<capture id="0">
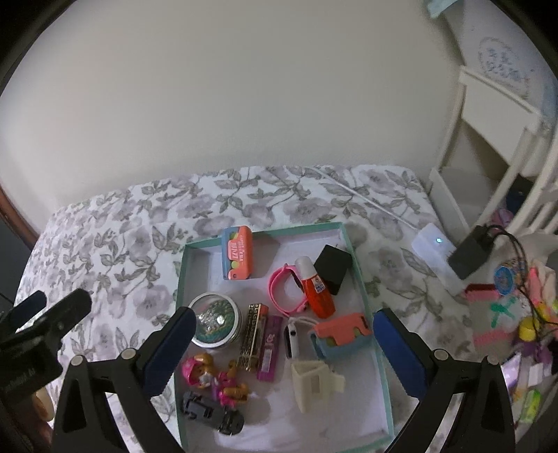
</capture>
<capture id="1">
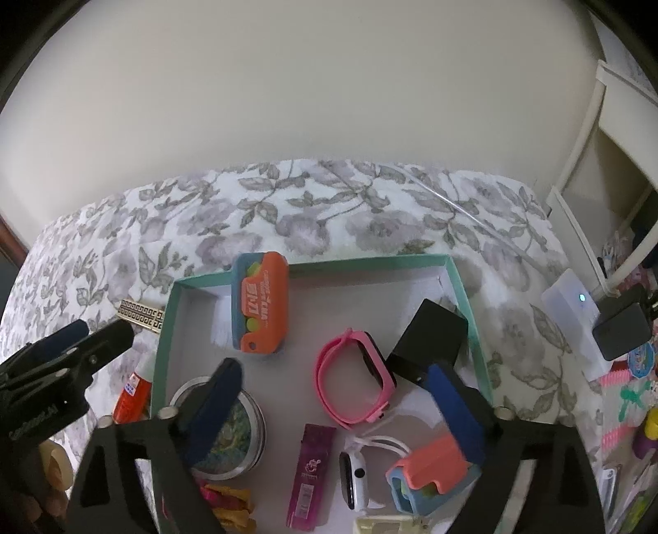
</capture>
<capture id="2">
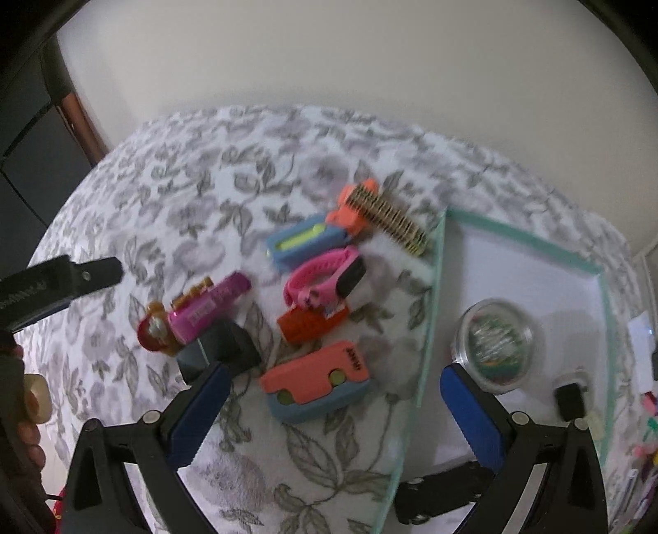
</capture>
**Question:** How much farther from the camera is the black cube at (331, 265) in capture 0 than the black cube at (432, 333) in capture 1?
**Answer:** 103 millimeters

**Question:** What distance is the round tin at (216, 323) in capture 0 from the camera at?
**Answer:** 224 millimeters

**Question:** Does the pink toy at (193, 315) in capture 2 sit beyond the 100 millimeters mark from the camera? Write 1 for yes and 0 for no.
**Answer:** 1

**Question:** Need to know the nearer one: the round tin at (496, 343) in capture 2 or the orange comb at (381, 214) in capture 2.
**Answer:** The round tin

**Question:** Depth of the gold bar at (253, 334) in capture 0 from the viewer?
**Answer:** 223 millimeters

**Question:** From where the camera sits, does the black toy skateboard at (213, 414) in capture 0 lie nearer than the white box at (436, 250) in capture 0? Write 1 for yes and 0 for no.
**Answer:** 1

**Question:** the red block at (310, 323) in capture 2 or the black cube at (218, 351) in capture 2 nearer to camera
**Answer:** The black cube

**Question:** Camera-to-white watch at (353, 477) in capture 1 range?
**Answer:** 107 millimeters

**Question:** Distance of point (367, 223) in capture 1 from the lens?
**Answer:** 242 millimeters

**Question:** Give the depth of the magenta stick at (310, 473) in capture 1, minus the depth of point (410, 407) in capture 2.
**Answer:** -36 millimeters

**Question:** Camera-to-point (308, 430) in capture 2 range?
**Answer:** 159 millimeters

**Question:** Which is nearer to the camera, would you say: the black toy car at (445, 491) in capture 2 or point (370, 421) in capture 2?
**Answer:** The black toy car at (445, 491) in capture 2

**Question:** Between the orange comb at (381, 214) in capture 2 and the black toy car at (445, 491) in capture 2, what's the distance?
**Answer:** 214 millimeters

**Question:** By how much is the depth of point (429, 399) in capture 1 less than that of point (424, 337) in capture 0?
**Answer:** 59 millimeters

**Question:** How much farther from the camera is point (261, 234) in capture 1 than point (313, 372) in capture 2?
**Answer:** 82 millimeters

